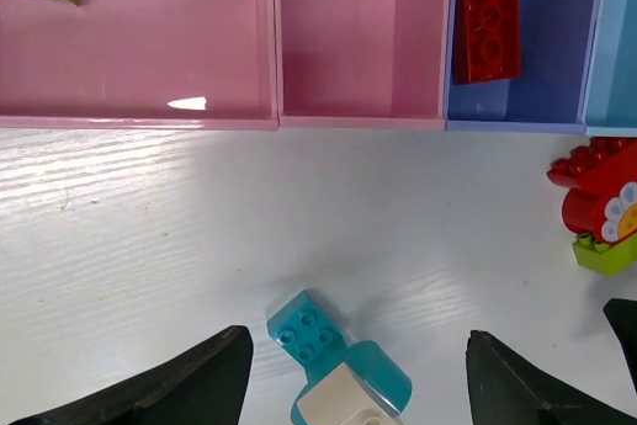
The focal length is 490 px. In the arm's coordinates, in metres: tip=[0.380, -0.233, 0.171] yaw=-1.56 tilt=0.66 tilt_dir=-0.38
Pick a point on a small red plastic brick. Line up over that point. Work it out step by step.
Small red plastic brick: at (488, 9)
Going straight down, the gripper lands at: (292, 243)
Offset right in the image ≈ 0.104 m
Offset up in the image ≈ 0.128 m
Image right, in the arm's axes = (cos(yaw), sin(yaw)) = (cos(-1.56), sin(-1.56)) = (0.011, -1.000)
Image up, in the arm's axes = (-sin(yaw), cos(yaw)) = (1.000, 0.011)
Move = offset right · image right + offset up · image up = 0.104 · (0.011, -1.000) + 0.128 · (1.000, 0.011) = (0.129, -0.103) m
Target = tip + move = (0.380, -0.233) + (0.129, -0.103) = (0.509, -0.336) m
Distance to move = √(0.129² + (-0.103)²) = 0.165 m
Already lined up (within 0.02 m)? 0.165 ≥ 0.02, so no
